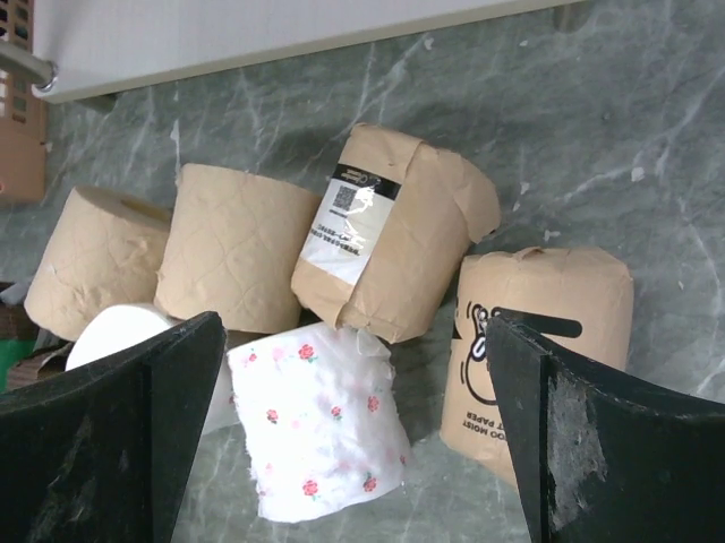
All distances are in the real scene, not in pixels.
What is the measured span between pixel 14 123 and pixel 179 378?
526 millimetres

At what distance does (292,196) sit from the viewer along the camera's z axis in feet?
1.011

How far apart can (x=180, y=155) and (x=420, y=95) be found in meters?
0.246

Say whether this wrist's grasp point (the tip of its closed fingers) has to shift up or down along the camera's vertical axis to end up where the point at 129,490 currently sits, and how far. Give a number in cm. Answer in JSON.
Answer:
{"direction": "down", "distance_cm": 2.8}

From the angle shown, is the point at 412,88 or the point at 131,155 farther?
the point at 131,155

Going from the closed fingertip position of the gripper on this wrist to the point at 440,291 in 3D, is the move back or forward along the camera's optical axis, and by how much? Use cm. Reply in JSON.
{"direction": "forward", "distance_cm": 14.7}

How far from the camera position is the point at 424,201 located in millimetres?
270

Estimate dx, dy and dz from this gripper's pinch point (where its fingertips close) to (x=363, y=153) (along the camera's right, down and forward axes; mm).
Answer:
(-2, -89, 132)

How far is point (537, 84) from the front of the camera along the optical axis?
0.344 metres

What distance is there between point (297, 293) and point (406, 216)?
0.294 ft

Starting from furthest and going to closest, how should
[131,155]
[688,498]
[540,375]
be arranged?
[131,155] > [540,375] > [688,498]

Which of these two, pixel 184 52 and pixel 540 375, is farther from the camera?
pixel 184 52

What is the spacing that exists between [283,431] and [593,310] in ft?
0.641

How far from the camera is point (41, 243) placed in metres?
0.500

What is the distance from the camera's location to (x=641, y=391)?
82 millimetres

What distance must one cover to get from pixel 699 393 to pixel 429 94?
298 mm

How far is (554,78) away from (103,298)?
1.270 feet

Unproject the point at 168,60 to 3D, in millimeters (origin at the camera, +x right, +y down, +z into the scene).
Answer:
(-173, -177, 375)

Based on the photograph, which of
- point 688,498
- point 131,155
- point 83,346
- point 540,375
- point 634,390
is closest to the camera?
point 688,498

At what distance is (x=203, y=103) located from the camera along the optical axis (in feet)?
1.446

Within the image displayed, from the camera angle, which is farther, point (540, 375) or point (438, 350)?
point (438, 350)

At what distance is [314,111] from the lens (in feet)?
1.320

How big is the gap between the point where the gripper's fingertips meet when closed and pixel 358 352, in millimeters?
153

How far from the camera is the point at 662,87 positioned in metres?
0.318

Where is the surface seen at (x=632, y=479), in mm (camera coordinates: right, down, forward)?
(42, 34, 70)

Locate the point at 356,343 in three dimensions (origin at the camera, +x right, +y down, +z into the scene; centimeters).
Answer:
(-1.0, 5.0, 29.8)

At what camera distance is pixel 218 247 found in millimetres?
296
